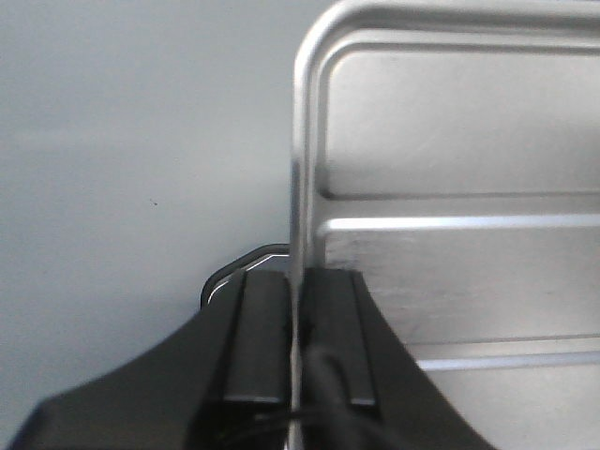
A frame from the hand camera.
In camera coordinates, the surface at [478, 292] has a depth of 14 cm.
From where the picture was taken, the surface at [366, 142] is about 13 cm away.
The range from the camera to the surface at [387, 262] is 14 cm.
